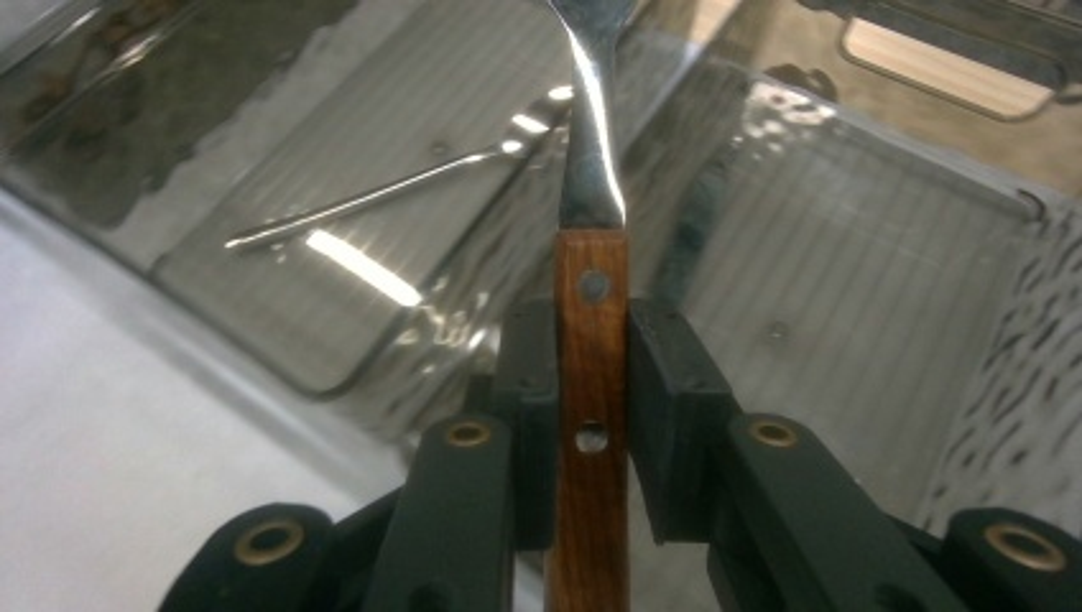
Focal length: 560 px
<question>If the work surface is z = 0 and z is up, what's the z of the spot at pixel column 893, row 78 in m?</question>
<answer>0.027</answer>
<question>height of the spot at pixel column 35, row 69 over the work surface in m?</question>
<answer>0.072</answer>
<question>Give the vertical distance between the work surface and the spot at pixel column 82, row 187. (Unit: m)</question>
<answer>0.024</answer>
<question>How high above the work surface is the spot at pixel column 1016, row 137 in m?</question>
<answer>0.024</answer>
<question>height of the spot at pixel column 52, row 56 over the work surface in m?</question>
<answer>0.073</answer>
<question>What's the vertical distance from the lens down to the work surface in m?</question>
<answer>0.221</answer>
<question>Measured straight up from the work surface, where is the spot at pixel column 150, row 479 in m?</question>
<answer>0.000</answer>
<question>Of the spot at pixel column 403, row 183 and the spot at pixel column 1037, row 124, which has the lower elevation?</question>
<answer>spot at pixel column 403, row 183</answer>
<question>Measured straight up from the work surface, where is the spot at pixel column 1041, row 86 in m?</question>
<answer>0.046</answer>
